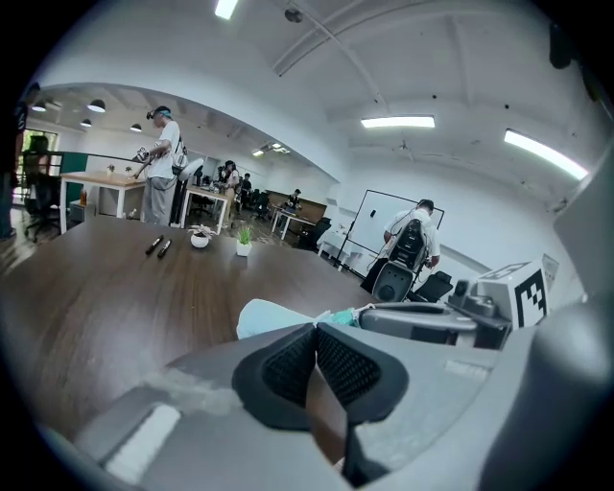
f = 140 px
**Does the spot at (285, 217) appear closer to the camera than the spot at (356, 147) in this picture? Return a boolean.**
false

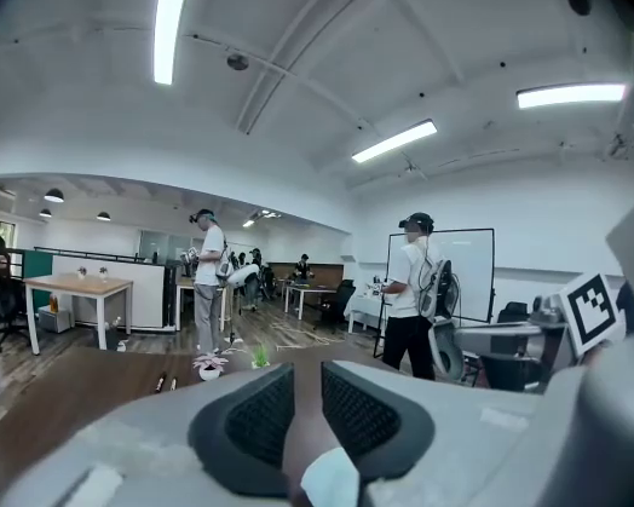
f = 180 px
**Does the spot at (149, 269) appear closer to the camera than the spot at (284, 113) in this picture? Return a boolean.**
true

